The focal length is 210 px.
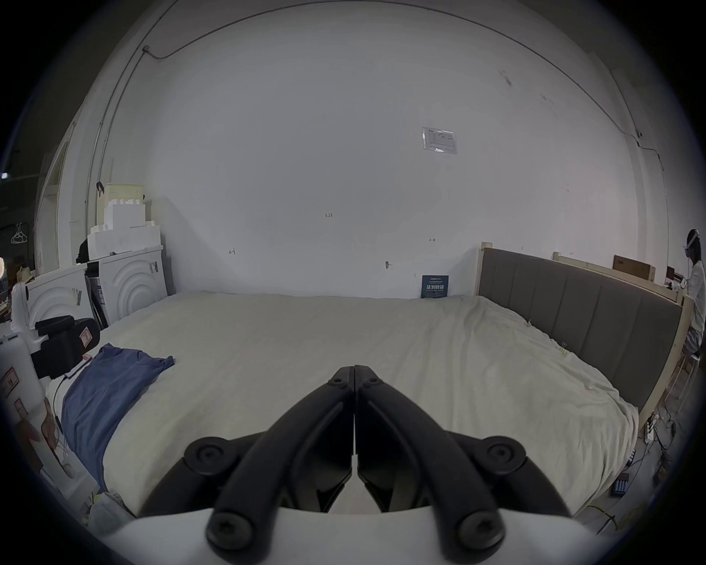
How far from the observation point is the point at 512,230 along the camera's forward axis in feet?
3.724

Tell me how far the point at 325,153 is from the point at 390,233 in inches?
23.93

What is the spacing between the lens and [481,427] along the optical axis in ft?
0.998

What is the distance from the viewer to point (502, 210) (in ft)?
3.637

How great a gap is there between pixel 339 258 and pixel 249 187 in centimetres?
72.9

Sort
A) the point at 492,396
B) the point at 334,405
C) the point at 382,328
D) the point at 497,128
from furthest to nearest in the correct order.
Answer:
1. the point at 497,128
2. the point at 382,328
3. the point at 492,396
4. the point at 334,405

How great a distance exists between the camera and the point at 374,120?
1007 millimetres

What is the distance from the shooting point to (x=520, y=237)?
1143mm

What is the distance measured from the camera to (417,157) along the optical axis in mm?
1063

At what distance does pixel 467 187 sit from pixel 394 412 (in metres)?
1.395

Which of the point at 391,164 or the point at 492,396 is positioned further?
the point at 391,164

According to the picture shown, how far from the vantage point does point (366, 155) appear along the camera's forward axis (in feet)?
3.501

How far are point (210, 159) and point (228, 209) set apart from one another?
43.1cm

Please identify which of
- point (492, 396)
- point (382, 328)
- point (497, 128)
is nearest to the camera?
point (492, 396)

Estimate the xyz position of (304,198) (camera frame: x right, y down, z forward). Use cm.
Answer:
(-28.1, -48.8, 113.2)

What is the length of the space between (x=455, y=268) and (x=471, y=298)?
0.240 m

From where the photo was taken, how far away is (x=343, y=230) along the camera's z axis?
3.844ft

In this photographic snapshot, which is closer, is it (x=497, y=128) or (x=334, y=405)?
(x=334, y=405)

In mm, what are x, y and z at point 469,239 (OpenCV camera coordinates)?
(735, -271, 1165)

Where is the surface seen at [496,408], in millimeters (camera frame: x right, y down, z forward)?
(326, 284, 342)

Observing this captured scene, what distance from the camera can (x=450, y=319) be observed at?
31.27 inches

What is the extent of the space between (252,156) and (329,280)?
0.941 meters
